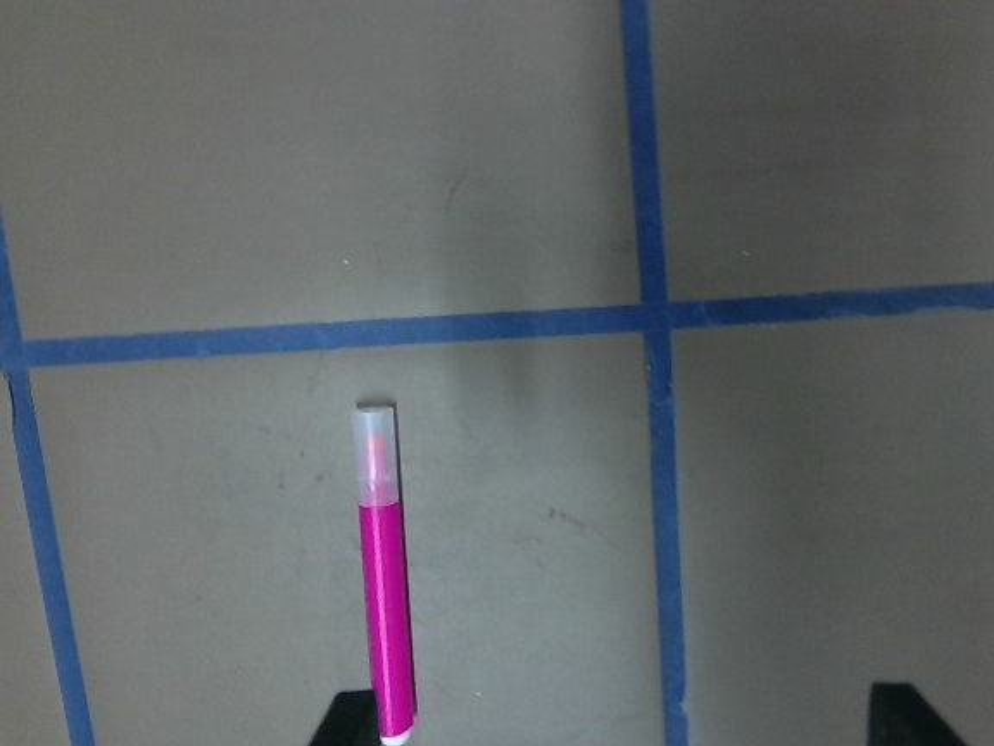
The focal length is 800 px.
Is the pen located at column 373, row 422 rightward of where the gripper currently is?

no

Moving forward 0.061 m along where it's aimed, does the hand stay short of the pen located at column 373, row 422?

yes

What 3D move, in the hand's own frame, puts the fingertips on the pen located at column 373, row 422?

left by 0.082 m, then up by 0.040 m, then forward by 0.145 m

